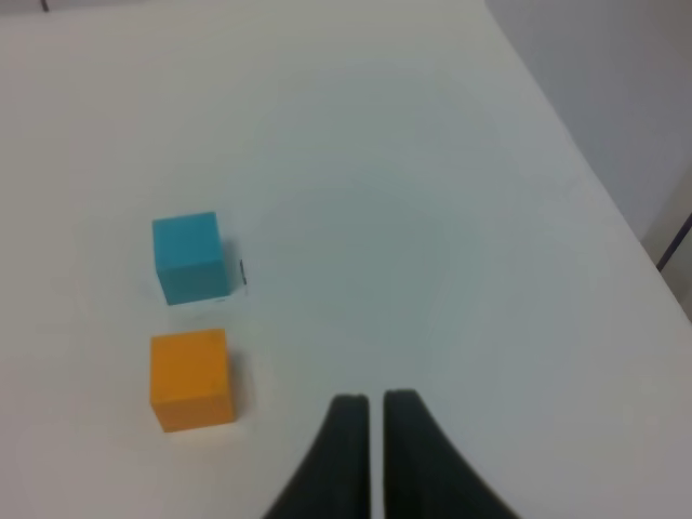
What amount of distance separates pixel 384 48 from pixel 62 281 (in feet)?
1.181

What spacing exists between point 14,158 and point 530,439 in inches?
16.72

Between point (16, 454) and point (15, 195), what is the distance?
0.207 meters

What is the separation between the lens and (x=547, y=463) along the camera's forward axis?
36.8 centimetres

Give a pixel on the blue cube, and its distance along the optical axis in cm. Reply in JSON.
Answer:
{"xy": [191, 256], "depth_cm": 40.2}

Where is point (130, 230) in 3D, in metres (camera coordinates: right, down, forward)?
(-0.154, -0.021, 0.469)

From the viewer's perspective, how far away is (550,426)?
38.2 cm

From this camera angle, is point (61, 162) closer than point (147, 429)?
No

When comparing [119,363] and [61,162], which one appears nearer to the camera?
[119,363]

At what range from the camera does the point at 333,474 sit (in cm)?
8.8

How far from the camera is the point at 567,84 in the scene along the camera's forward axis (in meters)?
0.641

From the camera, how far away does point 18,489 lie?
351 millimetres

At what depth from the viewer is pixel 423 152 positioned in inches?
20.87

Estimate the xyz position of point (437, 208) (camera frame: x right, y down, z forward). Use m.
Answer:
(0.066, -0.039, 0.491)

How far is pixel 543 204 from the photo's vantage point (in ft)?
1.629

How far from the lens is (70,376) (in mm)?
394

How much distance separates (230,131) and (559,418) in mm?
333

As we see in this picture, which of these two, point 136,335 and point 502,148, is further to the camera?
point 502,148
